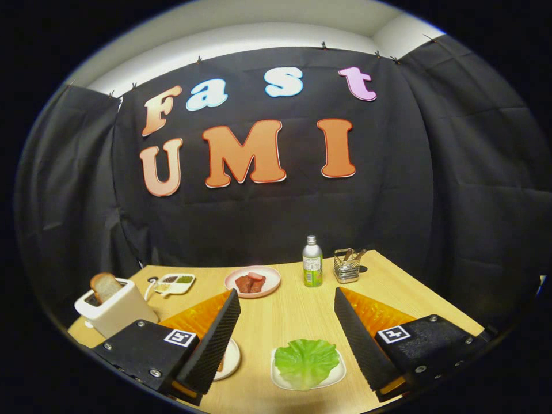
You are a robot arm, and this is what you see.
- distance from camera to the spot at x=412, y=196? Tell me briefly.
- Looks like 70.4 centimetres.
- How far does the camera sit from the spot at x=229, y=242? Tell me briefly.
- About 87.1 centimetres.
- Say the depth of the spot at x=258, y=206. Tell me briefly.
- That's 83.1 centimetres.
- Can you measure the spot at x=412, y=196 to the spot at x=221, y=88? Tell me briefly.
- Somewhere around 111.0 centimetres.
